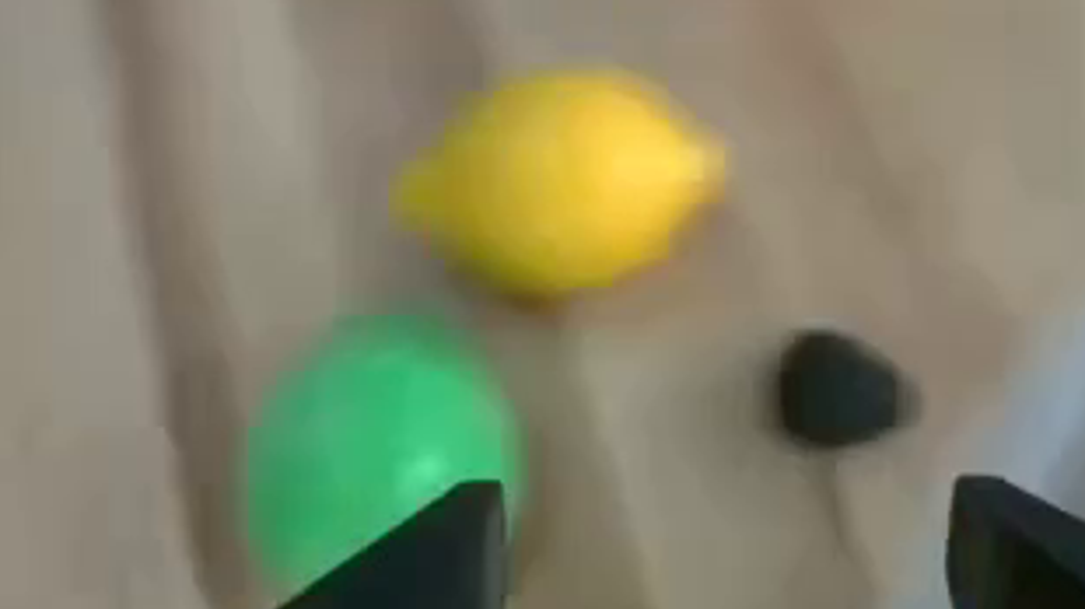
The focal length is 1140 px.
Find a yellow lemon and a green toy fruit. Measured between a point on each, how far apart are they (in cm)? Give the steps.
Yellow lemon: at (568, 173), depth ≈ 20.7 cm
Green toy fruit: at (383, 421), depth ≈ 19.2 cm
Gap across the image ≈ 5.4 cm
Depth gap = 20.7 - 19.2 = 1.5 cm
Distance = √(gap across the image² + depth gap²) = √(5.4² + 1.5²) = 5.6 cm
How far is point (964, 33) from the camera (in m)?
0.246
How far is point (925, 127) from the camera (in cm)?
24.2
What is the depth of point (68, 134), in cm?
25.9
